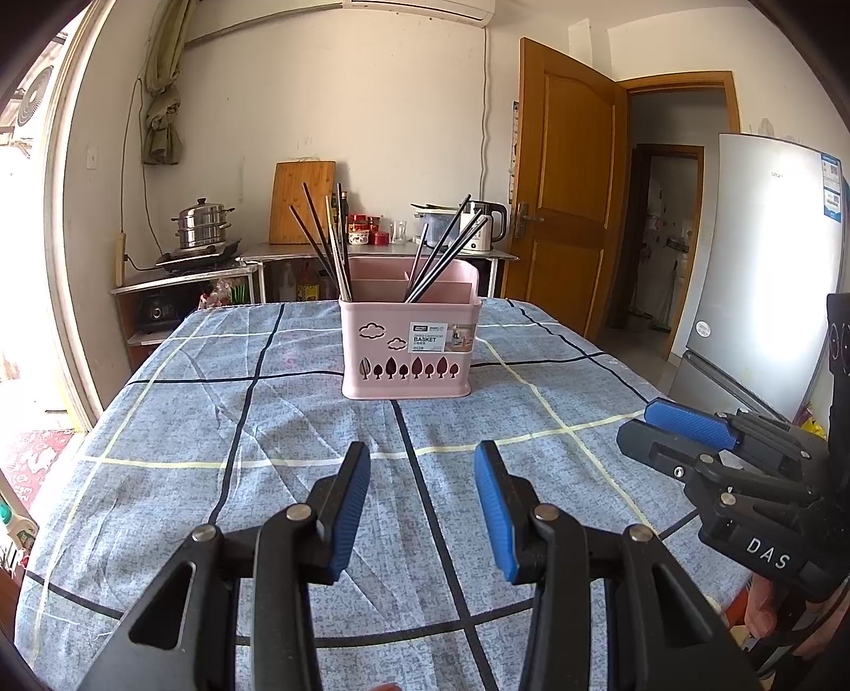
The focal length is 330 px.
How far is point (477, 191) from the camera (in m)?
1.640
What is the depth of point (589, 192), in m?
1.427
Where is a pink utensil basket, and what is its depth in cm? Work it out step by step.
Location: (402, 351)
Endpoints: (342, 328), (475, 328)
Apparent size = 475 - 342 = 133 px
True size ≈ 13.8 cm
Depth = focal length × true size / apparent size = 330 × 13.8 / 133 = 34.2 cm
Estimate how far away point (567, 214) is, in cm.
145.9
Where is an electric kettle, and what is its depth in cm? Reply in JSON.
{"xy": [485, 243], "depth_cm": 133.4}
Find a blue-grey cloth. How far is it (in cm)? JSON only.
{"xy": [231, 421], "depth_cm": 29.0}
